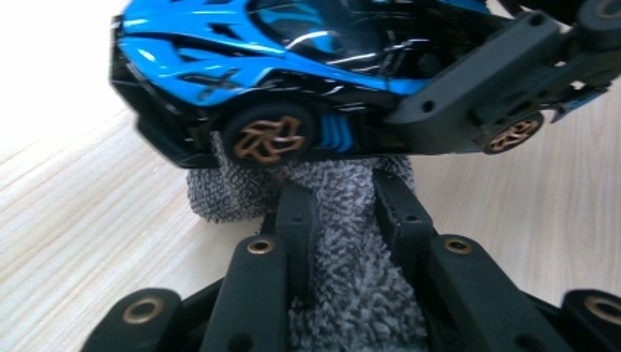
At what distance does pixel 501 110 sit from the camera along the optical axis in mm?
76

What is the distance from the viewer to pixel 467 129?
83mm

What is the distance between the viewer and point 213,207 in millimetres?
137

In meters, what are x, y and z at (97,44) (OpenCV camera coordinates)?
(-0.146, -0.090, 0.215)

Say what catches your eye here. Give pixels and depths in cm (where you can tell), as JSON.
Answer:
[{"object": "grey cloth", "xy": [344, 286]}, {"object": "car", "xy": [293, 81], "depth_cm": 7.1}]

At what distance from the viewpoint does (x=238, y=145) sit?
0.077 meters

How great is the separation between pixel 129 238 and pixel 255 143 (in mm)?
112

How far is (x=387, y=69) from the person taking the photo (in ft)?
0.260

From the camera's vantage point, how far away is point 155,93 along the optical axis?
7.1 cm

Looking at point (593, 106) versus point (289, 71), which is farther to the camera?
point (593, 106)

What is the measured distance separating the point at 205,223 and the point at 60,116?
10.9 centimetres

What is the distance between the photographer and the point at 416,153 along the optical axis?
9.1 cm

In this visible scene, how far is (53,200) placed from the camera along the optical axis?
0.156 m

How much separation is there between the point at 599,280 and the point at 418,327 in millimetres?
189

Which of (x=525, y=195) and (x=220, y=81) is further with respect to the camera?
(x=525, y=195)

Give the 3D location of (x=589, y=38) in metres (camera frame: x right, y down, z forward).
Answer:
(0.059, -0.029, 0.066)

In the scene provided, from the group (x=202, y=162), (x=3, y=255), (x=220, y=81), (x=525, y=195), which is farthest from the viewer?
(x=525, y=195)

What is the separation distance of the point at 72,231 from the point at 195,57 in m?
0.129
